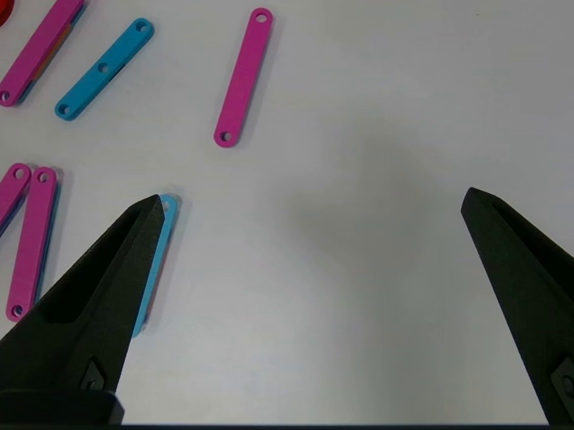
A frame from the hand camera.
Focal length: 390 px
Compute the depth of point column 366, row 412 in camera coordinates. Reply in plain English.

30.1 centimetres, roughly.

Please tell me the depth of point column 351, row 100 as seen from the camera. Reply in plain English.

Around 34.3 centimetres.

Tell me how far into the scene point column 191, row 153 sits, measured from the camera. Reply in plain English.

Close to 33.9 centimetres.

